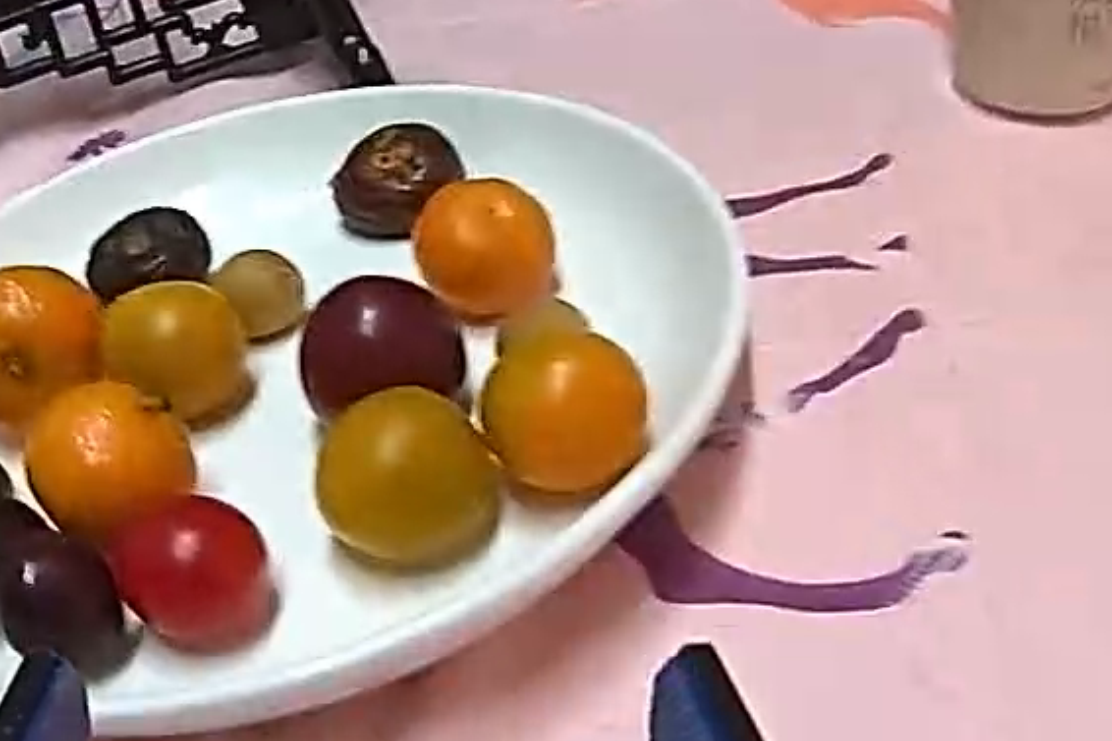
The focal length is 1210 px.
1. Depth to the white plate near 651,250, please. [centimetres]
Maybe 31.3 cm.
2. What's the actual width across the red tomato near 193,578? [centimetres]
About 3.0 cm across.
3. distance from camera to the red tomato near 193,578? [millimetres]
Maybe 241 mm.
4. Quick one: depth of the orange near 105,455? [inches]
Estimated at 10.2 in.
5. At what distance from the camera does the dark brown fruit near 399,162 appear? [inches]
Looks like 14.4 in.
